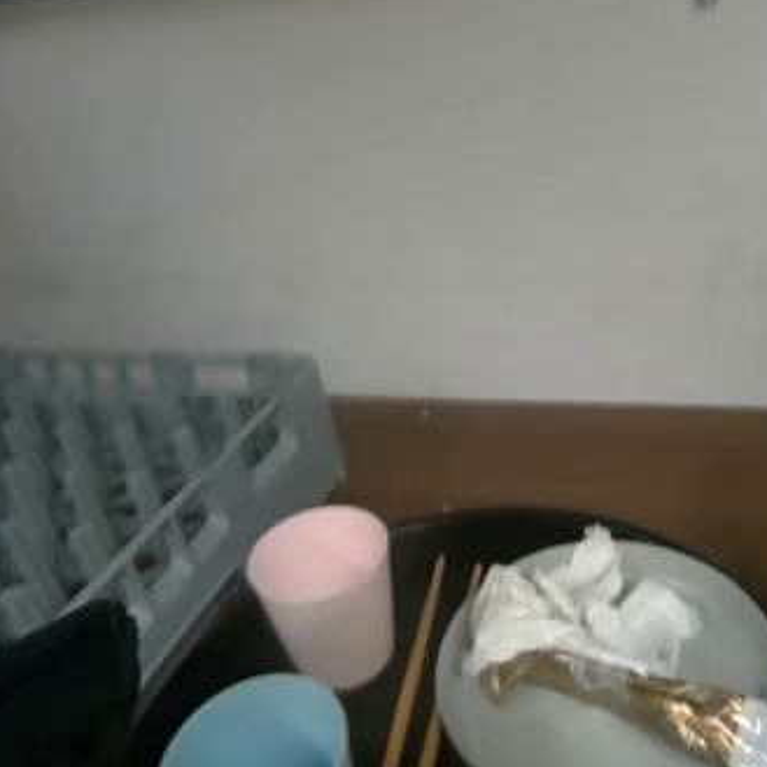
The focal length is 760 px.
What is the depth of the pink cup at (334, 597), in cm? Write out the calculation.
True size ≈ 6.9 cm
Opposite edges: (261, 602), (389, 594)
Size in pixels = √((389 − 261)² + (602 − 594)²) = 128 px
Depth = focal length × true size ÷ size in pixels = 760 × 6.9 ÷ 128 = 41.0 cm
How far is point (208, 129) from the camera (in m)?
0.656
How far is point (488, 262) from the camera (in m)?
0.651
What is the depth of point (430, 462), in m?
0.638
